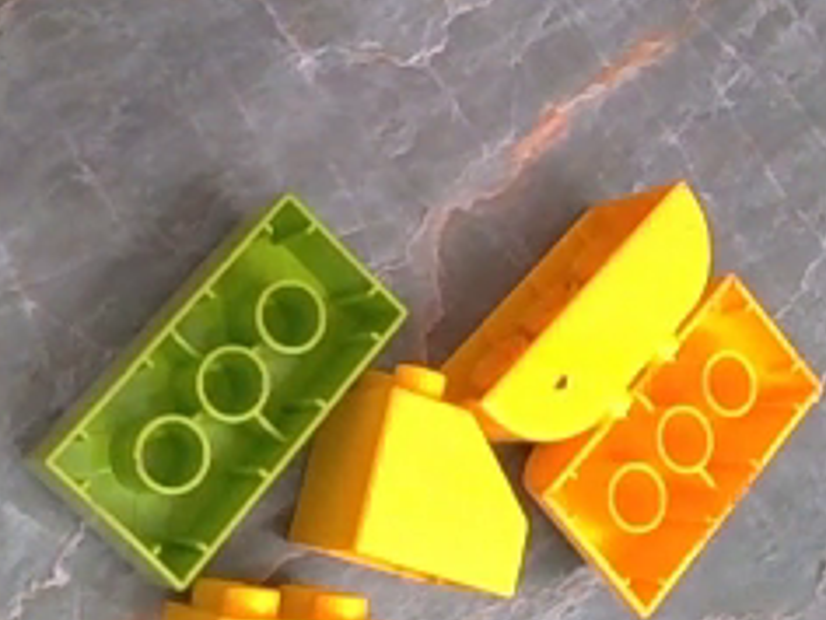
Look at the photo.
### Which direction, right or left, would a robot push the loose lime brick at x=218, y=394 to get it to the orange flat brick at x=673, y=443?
Right

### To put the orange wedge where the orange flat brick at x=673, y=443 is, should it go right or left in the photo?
Right

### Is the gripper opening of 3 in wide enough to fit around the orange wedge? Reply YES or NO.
YES

